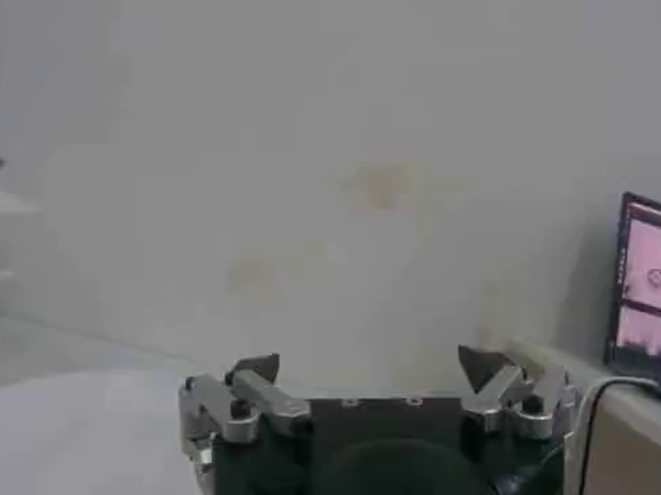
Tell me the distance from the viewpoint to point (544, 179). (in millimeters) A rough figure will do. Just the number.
659
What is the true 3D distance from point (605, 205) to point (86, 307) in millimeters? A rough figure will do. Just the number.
794
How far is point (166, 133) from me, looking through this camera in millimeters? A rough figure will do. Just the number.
623
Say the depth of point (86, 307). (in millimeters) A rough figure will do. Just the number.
634
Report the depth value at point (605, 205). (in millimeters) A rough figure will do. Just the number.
669
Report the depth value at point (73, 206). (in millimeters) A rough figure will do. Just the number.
624
